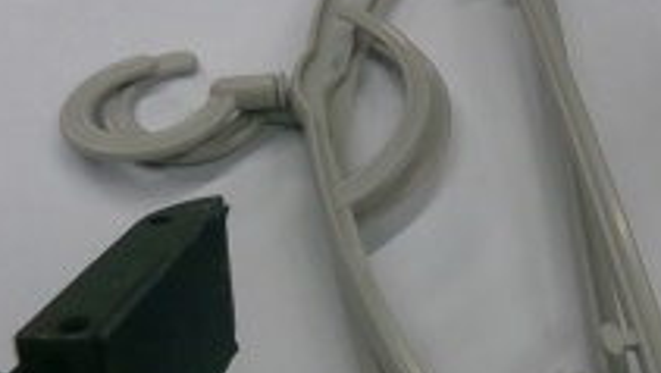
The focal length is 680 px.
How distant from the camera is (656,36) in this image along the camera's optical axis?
0.34 metres

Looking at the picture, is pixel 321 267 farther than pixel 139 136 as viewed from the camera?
No

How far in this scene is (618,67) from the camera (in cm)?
31.9

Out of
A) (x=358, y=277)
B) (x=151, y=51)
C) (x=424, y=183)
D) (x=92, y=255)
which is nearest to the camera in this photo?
(x=358, y=277)

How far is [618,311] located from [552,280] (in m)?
0.03

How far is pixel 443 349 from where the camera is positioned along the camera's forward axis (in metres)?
0.21

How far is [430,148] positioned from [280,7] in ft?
0.39

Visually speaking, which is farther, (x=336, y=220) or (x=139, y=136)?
(x=139, y=136)

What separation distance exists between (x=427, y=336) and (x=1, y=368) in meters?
0.12

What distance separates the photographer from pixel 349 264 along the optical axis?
210 millimetres

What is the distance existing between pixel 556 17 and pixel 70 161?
0.731ft

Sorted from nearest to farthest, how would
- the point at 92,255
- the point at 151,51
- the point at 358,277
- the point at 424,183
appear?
the point at 358,277 < the point at 92,255 < the point at 424,183 < the point at 151,51

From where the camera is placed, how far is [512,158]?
27.2 cm

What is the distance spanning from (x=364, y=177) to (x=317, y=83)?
5.2 centimetres

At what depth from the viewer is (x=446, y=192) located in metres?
0.26

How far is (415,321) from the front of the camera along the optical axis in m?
0.22

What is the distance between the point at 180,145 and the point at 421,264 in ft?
0.32

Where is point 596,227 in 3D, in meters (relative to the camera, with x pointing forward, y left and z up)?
(0.235, -0.096, -0.015)

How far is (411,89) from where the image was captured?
27.4 centimetres

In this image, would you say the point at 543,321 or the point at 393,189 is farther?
the point at 393,189

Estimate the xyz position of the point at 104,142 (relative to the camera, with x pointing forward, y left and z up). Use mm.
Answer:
(257, 80, 16)

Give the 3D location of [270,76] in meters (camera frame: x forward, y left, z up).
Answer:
(0.262, 0.021, 0.041)

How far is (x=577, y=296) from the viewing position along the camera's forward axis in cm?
22.7
